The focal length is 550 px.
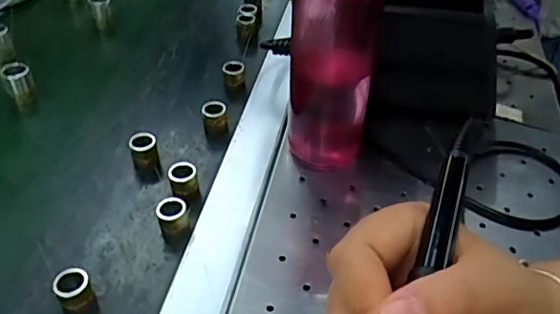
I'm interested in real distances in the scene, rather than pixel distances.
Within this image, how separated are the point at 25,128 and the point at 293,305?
301 mm

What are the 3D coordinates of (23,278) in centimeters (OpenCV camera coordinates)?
(-16.4, 7.8, 36.4)

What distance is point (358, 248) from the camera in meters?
0.202

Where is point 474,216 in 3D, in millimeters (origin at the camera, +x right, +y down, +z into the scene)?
(145, 44, 403)

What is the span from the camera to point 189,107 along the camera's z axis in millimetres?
508

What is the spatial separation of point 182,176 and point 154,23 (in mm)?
313

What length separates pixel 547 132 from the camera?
0.476 metres

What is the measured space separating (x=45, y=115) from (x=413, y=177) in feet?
1.084

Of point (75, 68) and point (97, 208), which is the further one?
point (75, 68)

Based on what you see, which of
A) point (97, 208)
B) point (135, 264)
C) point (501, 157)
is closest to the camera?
point (135, 264)

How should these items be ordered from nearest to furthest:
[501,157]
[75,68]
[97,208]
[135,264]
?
[135,264], [97,208], [501,157], [75,68]

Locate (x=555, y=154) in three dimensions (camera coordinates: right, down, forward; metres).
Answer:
(0.234, -0.002, 0.453)

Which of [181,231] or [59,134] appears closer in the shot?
[181,231]

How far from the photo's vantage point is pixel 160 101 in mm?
522

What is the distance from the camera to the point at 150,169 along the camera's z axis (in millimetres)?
445

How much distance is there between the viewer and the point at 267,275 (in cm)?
35.6

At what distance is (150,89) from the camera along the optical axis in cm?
54.1

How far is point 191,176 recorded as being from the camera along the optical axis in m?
0.409

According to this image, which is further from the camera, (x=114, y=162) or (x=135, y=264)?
(x=114, y=162)

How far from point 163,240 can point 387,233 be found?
0.217 meters

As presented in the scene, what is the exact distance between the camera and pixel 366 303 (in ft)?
0.635

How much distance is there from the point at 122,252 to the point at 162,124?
0.142 meters

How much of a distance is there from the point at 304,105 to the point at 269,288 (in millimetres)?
161
